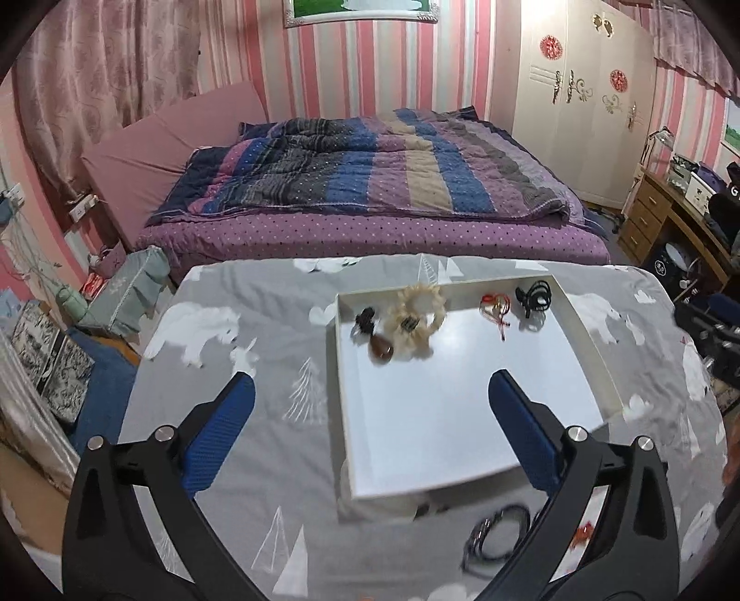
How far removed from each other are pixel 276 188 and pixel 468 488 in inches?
46.57

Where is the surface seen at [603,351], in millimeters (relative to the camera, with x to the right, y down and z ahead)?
(348, 84, 314)

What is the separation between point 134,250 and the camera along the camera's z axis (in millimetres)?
1021

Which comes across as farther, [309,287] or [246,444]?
[309,287]

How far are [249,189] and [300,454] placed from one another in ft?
3.820

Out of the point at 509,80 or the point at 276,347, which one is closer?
the point at 276,347

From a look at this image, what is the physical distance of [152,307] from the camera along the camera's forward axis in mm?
972

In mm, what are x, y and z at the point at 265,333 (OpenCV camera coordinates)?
(-136, 50, 355)

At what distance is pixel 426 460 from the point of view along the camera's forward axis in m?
0.246

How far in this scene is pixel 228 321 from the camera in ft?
1.202

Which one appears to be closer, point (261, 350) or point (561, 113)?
point (261, 350)

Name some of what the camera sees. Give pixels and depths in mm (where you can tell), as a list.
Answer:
- black hair tie [534, 296]
- white tray [588, 342]: 299 mm
- cream scrunchie [416, 315]: 343 mm
- red cord bracelet [497, 308]

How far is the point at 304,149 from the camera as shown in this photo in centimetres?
143.9

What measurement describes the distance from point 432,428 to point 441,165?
1264mm

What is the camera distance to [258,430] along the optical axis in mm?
266

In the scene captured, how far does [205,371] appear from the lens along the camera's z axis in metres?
0.312

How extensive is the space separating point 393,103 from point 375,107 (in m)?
0.177

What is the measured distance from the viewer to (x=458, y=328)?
1.165 feet
